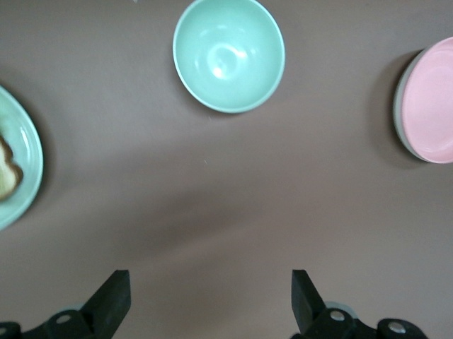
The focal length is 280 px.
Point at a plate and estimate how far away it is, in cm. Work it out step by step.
Position in the image: (423, 97)
Edge pixels: (423, 50), (423, 159)
Apparent size = 159 − 50 = 109 px
Real size ≈ 17.2 cm
Depth = focal length × real size / apparent size = 280 × 17.2 / 109 = 44.2 cm
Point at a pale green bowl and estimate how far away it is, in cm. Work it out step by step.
Position in the image: (228, 46)
Edge pixels: (173, 56), (284, 56)
Apparent size = 284 − 173 = 111 px
Real size ≈ 13.3 cm
Depth = focal length × real size / apparent size = 280 × 13.3 / 111 = 33.5 cm
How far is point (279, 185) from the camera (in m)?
0.43
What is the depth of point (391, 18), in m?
0.42
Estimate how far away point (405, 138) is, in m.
0.44
